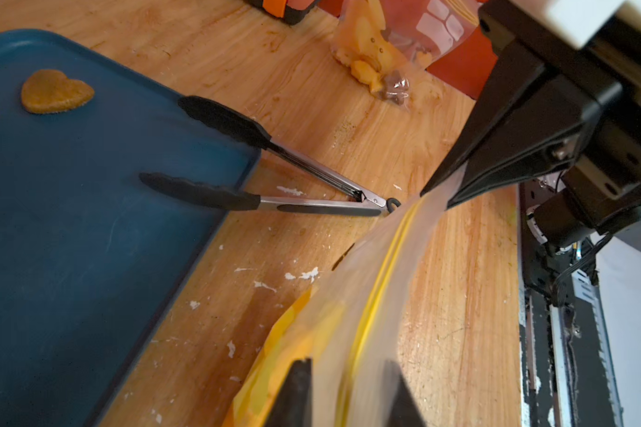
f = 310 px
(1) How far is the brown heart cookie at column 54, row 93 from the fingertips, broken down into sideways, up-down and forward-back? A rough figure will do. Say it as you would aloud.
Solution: Two hundred seventy millimetres left, thirty-eight millimetres up, two hundred thirty-five millimetres forward
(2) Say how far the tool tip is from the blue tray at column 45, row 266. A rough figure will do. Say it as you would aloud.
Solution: Two hundred fifty-five millimetres
